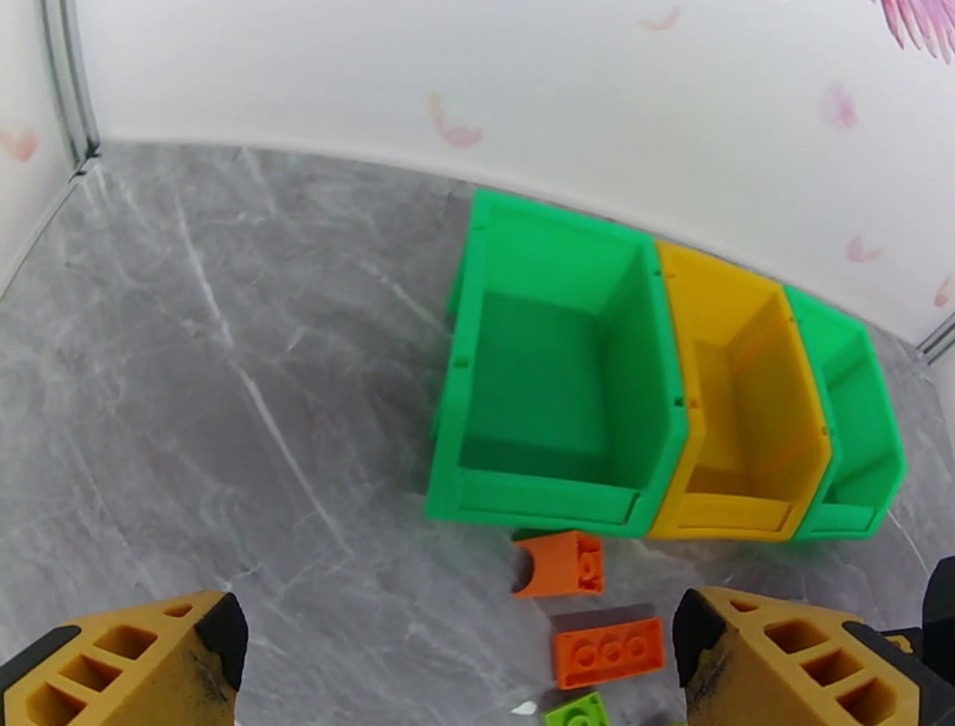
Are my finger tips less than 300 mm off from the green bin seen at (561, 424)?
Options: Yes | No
Yes
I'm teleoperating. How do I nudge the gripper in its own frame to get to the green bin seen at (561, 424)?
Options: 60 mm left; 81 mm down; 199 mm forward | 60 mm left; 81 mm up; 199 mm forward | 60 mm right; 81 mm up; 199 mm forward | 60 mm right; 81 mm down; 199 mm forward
60 mm right; 81 mm down; 199 mm forward
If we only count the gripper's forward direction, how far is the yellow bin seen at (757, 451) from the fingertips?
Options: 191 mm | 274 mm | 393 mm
191 mm
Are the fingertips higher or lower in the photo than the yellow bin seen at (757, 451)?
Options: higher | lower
lower
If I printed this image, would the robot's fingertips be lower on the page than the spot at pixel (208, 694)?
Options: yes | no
no
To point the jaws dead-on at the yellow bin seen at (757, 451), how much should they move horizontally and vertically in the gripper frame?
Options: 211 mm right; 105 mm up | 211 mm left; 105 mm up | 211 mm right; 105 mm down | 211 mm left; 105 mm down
211 mm right; 105 mm down
